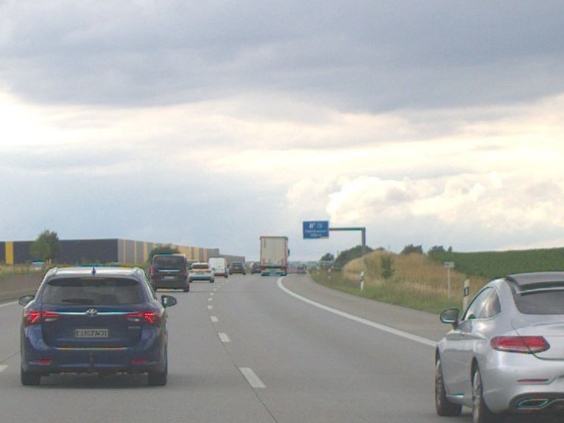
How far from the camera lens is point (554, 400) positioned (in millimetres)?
21065

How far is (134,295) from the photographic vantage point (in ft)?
96.6

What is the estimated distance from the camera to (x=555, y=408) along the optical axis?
69.1 feet

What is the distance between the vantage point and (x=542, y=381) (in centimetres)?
2118

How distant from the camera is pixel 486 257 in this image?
75.0 metres

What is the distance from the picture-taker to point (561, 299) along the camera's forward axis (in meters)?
21.8

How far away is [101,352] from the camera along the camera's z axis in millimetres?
29419

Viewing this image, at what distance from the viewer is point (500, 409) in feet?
78.0
